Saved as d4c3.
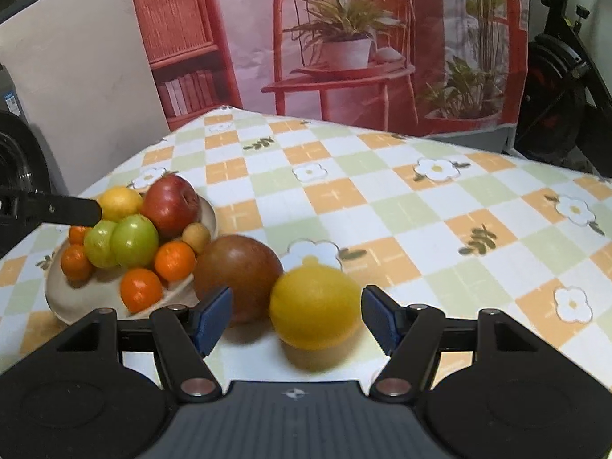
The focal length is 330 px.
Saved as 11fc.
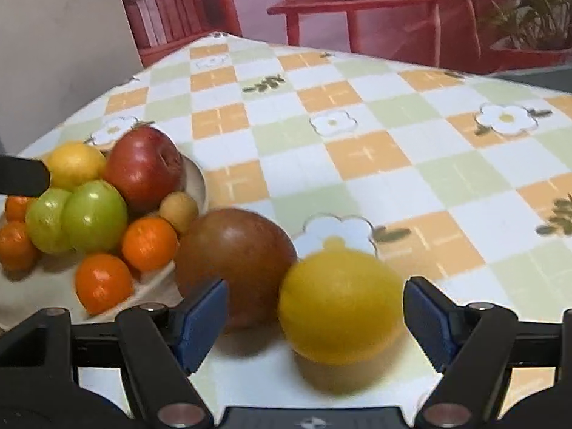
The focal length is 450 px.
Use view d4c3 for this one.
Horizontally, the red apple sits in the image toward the left.
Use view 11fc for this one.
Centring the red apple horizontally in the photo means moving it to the right.
